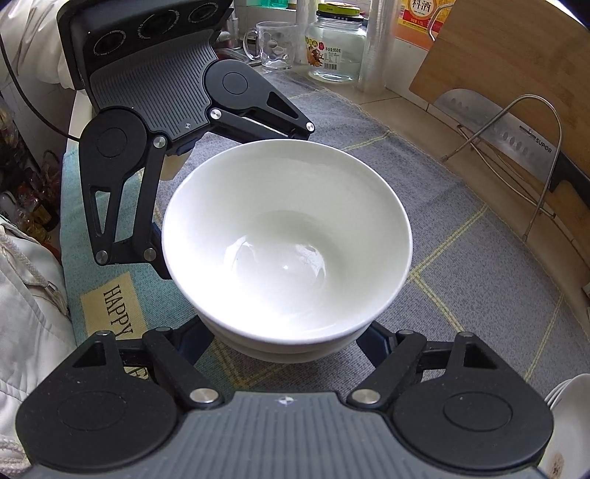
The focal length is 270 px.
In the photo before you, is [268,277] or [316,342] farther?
[268,277]

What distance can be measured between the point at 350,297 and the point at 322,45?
43.3 cm

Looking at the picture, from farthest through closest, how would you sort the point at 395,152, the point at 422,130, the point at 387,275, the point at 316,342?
the point at 422,130 → the point at 395,152 → the point at 387,275 → the point at 316,342

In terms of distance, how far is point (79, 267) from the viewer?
201mm

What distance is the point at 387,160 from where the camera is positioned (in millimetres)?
287

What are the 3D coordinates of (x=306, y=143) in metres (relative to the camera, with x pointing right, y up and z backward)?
(0.011, 0.056, -0.134)

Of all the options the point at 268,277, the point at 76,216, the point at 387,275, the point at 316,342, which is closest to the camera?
the point at 316,342

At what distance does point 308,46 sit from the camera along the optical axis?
0.381 metres

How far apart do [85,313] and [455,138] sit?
509 mm

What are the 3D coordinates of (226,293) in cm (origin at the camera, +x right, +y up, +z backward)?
(-2.8, -1.9, -12.6)

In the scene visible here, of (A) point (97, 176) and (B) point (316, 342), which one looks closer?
(B) point (316, 342)

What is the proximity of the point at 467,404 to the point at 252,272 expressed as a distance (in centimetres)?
11.3

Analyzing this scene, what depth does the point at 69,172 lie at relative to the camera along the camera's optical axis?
0.278 meters

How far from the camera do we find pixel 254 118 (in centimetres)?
16.8

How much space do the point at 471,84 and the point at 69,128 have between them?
65.2cm

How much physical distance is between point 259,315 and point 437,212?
216 mm

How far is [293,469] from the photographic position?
35mm

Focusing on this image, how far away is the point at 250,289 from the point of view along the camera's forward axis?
0.134m

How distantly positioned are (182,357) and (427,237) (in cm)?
22.5

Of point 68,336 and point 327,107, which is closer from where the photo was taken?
point 68,336

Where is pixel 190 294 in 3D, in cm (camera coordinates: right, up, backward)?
(-3.2, -1.4, -8.7)

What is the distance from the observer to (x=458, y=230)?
0.232m

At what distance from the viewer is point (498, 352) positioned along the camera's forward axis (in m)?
0.165
